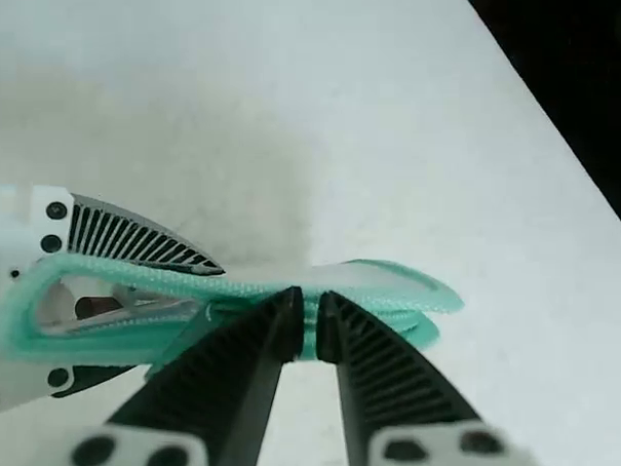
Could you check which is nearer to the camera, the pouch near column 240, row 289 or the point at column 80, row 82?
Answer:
pouch near column 240, row 289
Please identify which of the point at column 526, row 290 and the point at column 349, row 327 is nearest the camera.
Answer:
point at column 349, row 327
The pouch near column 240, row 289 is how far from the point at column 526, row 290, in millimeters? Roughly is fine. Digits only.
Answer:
324
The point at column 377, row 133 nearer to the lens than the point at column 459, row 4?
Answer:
yes
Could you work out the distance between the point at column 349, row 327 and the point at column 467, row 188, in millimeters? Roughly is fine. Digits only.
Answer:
319
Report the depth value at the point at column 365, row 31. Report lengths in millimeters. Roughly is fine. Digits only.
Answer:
419
